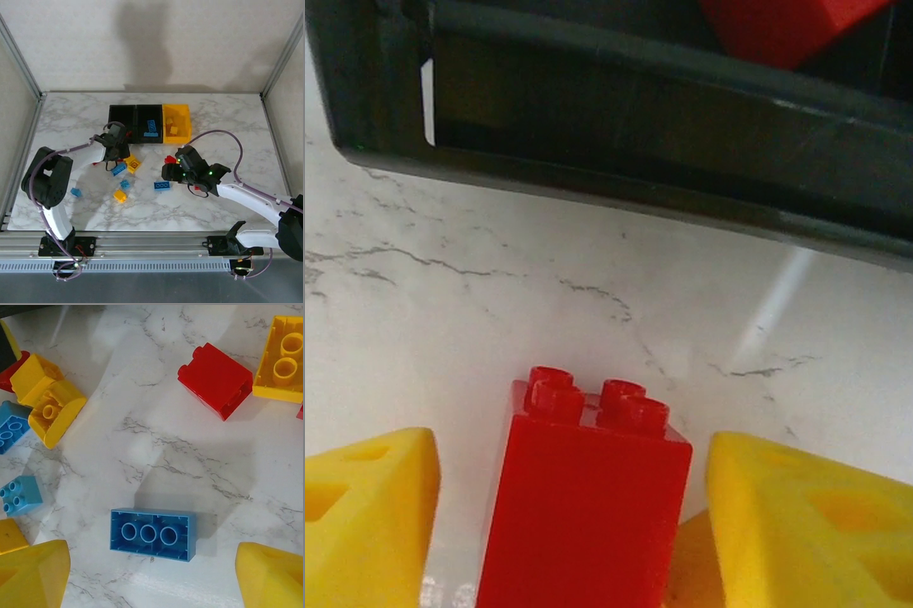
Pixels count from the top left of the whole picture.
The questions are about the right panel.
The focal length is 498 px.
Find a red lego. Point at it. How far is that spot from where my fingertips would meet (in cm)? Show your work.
Where the fingertips would meet: pixel (572, 456), depth ≈ 9.5 cm
Red lego: pixel (582, 520), depth ≈ 8.3 cm
Ahead = object depth − fingertip depth = 8.3 − 9.5 = -1.2 cm
Right of the fingertips ≈ 0.2 cm
Down from the fingertips ≈ 0.7 cm
Total distance = √(ahead² + right² + down²) = √((-1.2)² + 0.2² + 0.7²) = 1.4 cm
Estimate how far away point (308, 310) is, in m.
0.11
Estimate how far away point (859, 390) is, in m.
0.12
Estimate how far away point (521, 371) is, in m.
0.11
